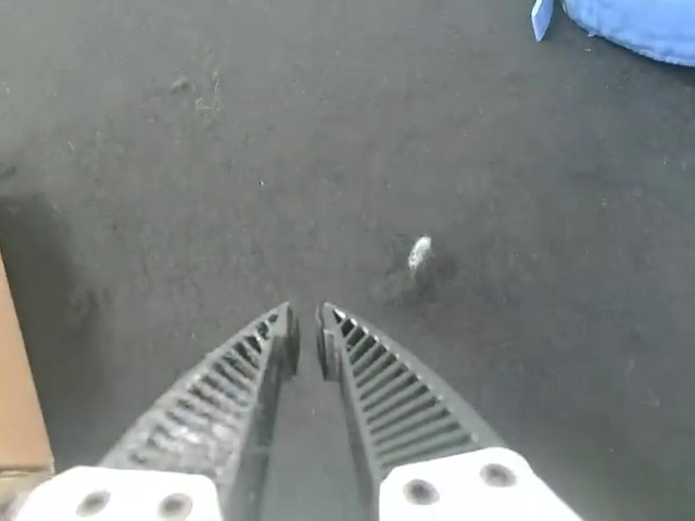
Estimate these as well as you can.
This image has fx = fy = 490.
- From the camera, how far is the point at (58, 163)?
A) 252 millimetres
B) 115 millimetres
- A
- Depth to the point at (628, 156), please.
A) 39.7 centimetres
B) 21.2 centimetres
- B
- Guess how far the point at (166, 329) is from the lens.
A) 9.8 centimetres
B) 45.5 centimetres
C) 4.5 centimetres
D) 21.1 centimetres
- D
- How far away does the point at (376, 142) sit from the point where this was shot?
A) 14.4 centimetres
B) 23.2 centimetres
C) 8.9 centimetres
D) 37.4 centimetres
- B
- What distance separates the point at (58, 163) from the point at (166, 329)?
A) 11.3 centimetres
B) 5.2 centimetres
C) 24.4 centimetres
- A
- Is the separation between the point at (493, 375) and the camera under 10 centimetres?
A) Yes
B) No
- B
